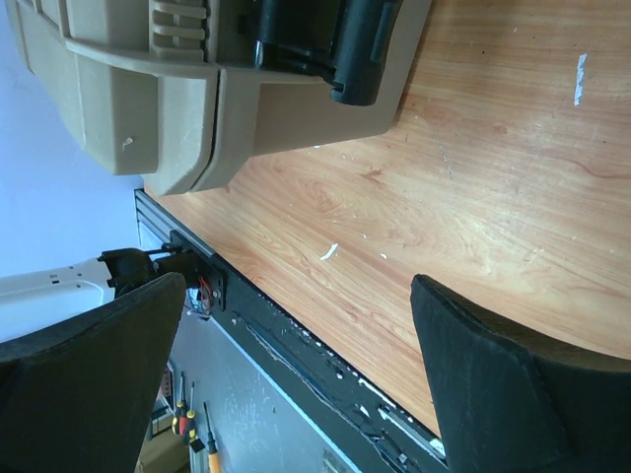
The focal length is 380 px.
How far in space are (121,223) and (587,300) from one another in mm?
863

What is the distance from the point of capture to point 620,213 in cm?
20.4

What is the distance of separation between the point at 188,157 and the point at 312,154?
0.731ft

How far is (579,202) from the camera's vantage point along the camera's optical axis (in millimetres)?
217

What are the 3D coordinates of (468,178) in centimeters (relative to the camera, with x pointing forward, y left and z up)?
(26.4, -10.8, 3.8)

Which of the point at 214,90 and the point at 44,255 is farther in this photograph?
the point at 44,255

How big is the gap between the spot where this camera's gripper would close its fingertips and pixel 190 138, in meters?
0.08

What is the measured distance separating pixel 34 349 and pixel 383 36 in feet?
0.43

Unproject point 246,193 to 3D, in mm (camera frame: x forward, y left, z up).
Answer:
(492, 84, 52)

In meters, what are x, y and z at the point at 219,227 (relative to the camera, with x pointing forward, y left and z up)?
(0.572, 0.139, 0.011)

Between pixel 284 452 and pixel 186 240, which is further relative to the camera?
pixel 186 240

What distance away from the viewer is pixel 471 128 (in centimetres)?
25.5

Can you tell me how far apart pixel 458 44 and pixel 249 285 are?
0.39 metres

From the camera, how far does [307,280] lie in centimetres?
43.1

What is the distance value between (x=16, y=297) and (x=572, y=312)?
567 millimetres

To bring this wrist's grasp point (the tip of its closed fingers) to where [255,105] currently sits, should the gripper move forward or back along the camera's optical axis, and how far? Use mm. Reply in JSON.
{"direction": "forward", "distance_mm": 23}

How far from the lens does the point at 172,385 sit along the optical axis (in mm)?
916

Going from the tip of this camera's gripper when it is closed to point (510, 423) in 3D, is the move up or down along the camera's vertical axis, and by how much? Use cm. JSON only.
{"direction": "down", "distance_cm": 1.8}

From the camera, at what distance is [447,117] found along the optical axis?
26.7 centimetres

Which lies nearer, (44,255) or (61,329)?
(61,329)

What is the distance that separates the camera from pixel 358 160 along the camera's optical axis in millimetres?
337

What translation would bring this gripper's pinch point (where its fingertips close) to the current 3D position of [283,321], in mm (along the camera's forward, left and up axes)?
(339, 31, -92)

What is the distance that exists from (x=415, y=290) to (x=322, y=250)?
257 mm

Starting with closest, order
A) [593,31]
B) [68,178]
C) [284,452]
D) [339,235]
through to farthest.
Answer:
[593,31] < [339,235] < [284,452] < [68,178]

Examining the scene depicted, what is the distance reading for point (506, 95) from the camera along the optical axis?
0.23m

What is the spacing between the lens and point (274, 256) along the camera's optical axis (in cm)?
47.4

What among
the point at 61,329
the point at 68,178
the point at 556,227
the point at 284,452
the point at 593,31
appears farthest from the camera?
the point at 68,178
